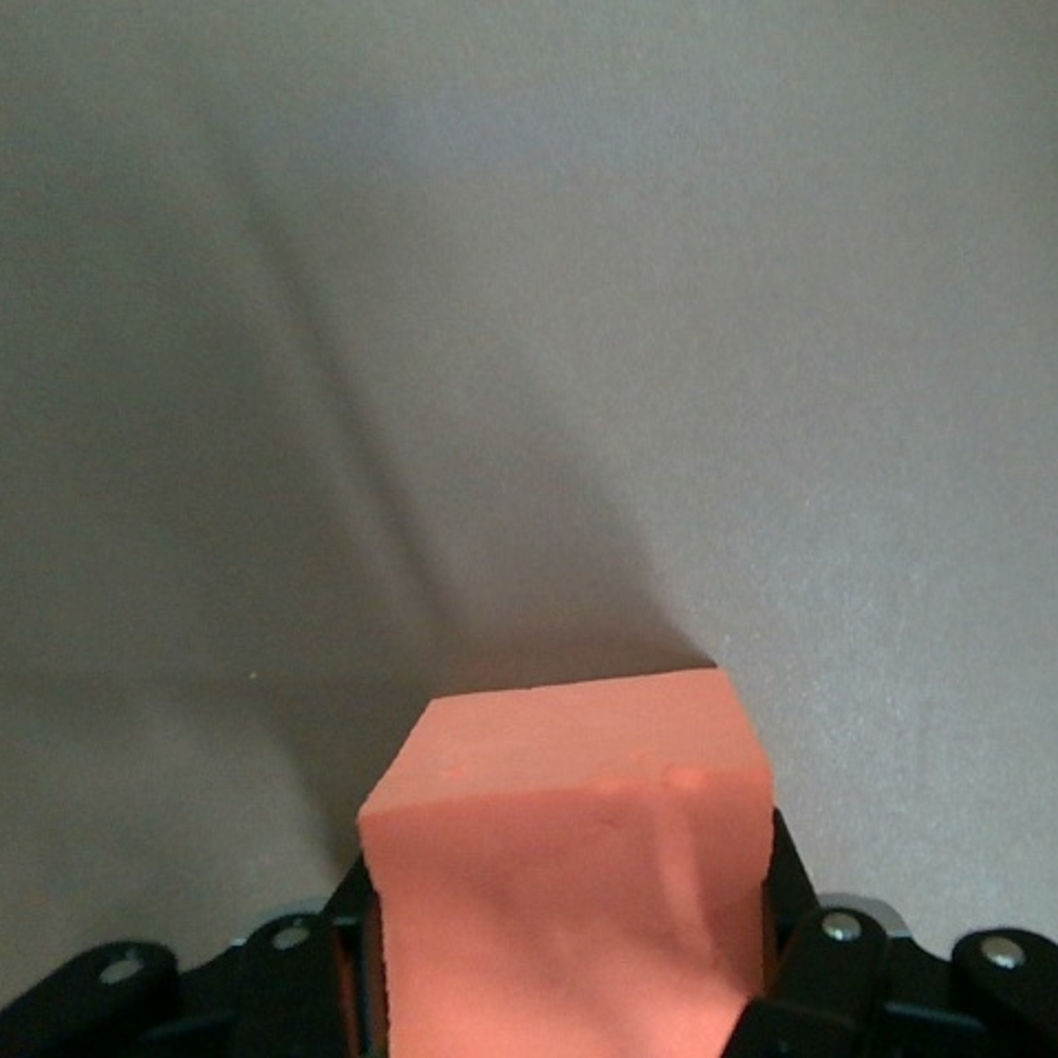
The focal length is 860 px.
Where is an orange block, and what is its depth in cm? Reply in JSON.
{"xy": [571, 838], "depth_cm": 12.6}
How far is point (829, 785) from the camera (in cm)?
19.1
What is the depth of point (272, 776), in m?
0.179
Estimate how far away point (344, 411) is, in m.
0.174
